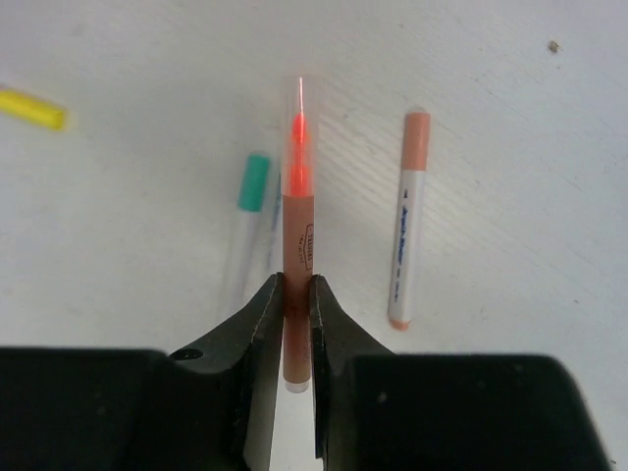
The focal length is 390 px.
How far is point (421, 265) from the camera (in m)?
0.226
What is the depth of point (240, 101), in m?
0.206
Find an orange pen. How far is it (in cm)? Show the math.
Position in the image: (299, 373)
Edge pixels: (284, 233), (313, 234)
Apparent span = √((313 - 284)² + (234 - 233)²) = 29 px
Real span ≈ 1.1 cm
Depth = focal length · real span / apparent span = 390 · 1.1 / 29 = 14.8 cm
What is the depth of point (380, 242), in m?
0.222
